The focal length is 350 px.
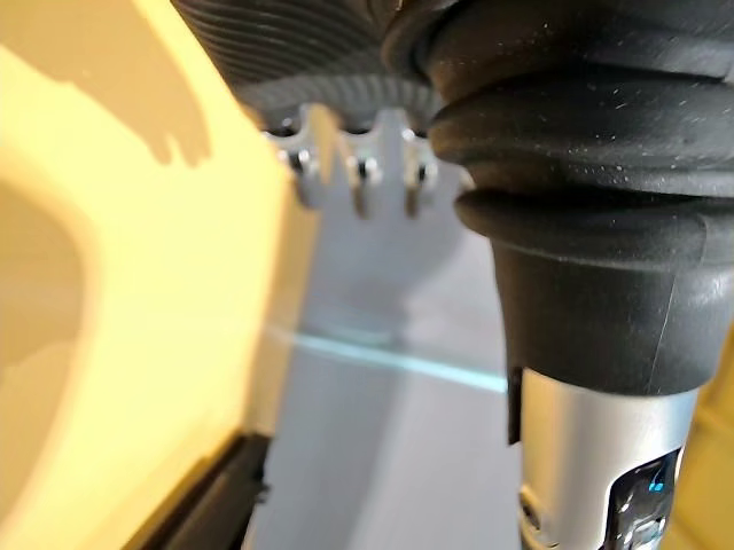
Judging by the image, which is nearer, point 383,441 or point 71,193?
point 71,193

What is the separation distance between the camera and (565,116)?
4.7cm

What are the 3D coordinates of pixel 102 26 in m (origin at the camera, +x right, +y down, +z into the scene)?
(-0.078, -0.073, 0.098)

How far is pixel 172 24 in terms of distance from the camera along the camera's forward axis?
0.415ft

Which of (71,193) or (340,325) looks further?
(340,325)

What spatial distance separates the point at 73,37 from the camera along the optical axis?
8.9cm

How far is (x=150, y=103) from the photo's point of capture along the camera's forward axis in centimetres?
12.6

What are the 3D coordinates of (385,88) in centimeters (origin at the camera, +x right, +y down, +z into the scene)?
(0.2, -5.1, 9.0)

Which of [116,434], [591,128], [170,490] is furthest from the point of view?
[170,490]

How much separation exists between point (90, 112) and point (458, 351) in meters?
0.601

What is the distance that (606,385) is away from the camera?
2.22 inches

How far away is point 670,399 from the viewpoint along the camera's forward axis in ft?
0.184

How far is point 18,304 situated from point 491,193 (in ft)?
0.399

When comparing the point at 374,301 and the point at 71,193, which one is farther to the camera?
the point at 374,301

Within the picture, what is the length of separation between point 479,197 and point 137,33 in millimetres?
125

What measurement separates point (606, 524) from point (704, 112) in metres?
0.067

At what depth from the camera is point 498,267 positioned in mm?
66

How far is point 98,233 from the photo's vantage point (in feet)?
0.380

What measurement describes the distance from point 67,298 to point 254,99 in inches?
3.36

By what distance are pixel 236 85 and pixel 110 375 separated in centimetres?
12.6

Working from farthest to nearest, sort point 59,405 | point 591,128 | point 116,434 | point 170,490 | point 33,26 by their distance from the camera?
point 170,490 → point 116,434 → point 59,405 → point 33,26 → point 591,128

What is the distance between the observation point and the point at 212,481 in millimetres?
297

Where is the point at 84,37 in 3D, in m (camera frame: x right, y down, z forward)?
(-0.079, -0.067, 0.092)
